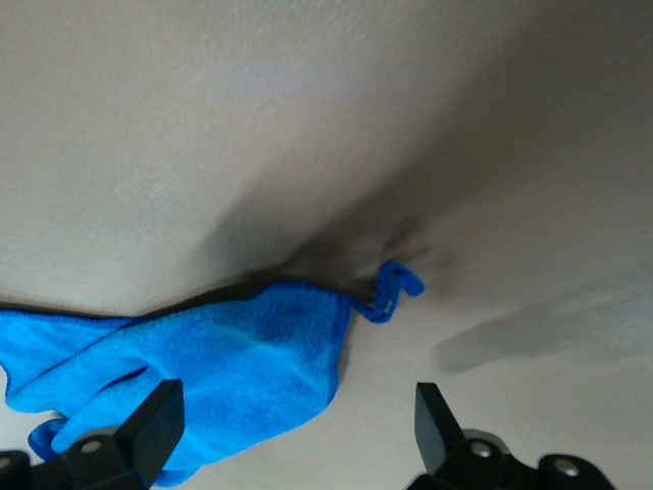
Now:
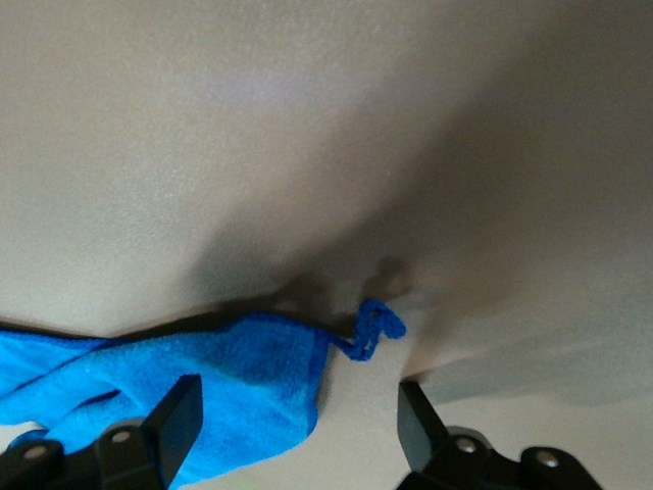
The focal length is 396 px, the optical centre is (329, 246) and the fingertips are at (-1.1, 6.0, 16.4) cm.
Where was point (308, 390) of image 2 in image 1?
[332, 351]
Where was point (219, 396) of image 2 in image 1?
[242, 369]
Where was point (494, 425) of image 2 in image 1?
[510, 388]
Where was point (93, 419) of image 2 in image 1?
[120, 396]
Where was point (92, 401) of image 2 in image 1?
[117, 381]
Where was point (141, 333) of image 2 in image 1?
[168, 309]
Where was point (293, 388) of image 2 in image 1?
[318, 349]
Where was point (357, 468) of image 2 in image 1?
[373, 439]
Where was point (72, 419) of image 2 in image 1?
[97, 400]
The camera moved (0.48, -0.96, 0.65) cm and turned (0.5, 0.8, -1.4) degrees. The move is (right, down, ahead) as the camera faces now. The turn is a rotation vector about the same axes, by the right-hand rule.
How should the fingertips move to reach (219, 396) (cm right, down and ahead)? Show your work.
Same point in image 1: (242, 369)
Lens distortion: small
Corrected for the turn = (242, 369) rotated by (-0.5, -0.8, 1.4) degrees = (233, 371)
Parallax in y = 371 - 396 = -25 px
Pixels from centre = 371 - 246 = 125 px
Depth = (focal length * move down - pixels from centre * move ahead) / parallax = (396 * (-0.96) - 125 * 0.65) / (-25) = (-380.16 - 81.25) / (-25) = -461.41 / (-25) = 18.5 cm
Right of the camera = (x - centre x) * depth / focal length = (219 - 329) * 18.5 / 396 = -5.1 cm
Down from the camera = (y - centre y) * depth / focal length = (396 - 246) * 18.5 / 396 = 7.0 cm
Offset = (right, down, depth) - fingertips = (-5.1, 7.0, 18.5) - (-1.1, 6.0, 16.4) = (-4.0, 1.0, 2.1) cm
Would closing now pinch that exact spot? no
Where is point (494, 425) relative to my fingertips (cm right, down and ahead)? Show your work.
Same point in image 1: (510, 388)
Lens distortion: small
Corrected for the turn = (510, 388) rotated by (-0.5, -0.8, 1.4) degrees = (500, 395)
Parallax in y = 395 - 425 = -30 px
Pixels from centre = 395 - 246 = 149 px
Depth = (focal length * move down - pixels from centre * move ahead) / parallax = (396 * (-0.96) - 149 * 0.65) / (-30) = (-380.16 - 96.85) / (-30) = -477.01 / (-30) = 15.9 cm
Right of the camera = (x - centre x) * depth / focal length = (494 - 329) * 15.9 / 396 = 6.6 cm
Down from the camera = (y - centre y) * depth / focal length = (425 - 246) * 15.9 / 396 = 7.2 cm
Offset = (right, down, depth) - fingertips = (6.6, 7.2, 15.9) - (-1.1, 6.0, 16.4) = (7.7, 1.2, -0.5) cm
Would closing now pinch that exact spot? no
